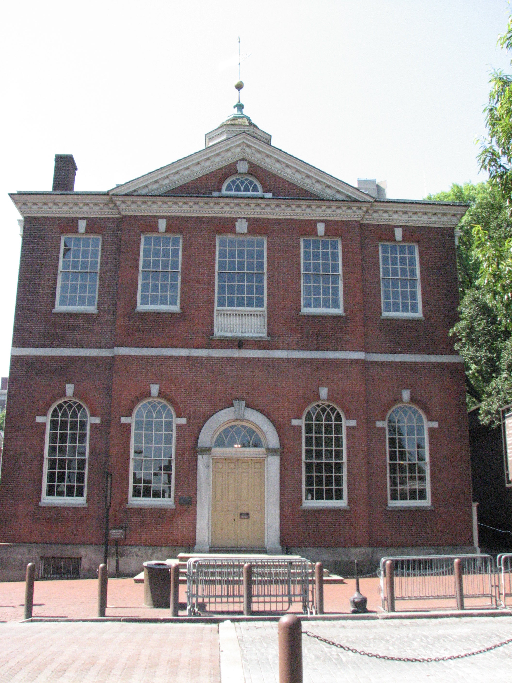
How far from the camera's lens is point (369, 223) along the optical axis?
1973cm

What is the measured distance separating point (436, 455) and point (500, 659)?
31.5ft

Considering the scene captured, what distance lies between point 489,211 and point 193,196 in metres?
10.7

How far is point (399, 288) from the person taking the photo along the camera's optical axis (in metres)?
19.6

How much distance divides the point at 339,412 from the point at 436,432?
9.74ft

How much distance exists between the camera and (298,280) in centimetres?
1886

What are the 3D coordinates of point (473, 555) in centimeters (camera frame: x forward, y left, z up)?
(1248, -424, -418)

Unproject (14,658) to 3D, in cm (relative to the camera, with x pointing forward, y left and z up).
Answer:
(859, 324, -425)

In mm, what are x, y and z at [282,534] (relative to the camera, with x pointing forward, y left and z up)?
(17219, -703, -5206)

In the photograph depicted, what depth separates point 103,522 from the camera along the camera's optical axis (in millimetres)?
17250

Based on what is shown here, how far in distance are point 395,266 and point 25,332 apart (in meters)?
11.3

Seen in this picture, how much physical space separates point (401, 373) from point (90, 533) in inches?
388

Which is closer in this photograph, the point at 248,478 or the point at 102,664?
the point at 102,664

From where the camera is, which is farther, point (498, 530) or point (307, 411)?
point (498, 530)

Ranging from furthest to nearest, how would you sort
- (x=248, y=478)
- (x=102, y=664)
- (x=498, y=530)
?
(x=498, y=530), (x=248, y=478), (x=102, y=664)

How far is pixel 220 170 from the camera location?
19531 millimetres

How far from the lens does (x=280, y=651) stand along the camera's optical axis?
562 centimetres

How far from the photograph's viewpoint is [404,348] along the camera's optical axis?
1895 cm

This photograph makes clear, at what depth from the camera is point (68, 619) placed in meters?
11.3

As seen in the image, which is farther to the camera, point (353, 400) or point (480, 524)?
point (480, 524)

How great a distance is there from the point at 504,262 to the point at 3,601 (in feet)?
41.5

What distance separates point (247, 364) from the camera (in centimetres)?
1814

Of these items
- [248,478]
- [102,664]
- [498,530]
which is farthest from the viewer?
[498,530]
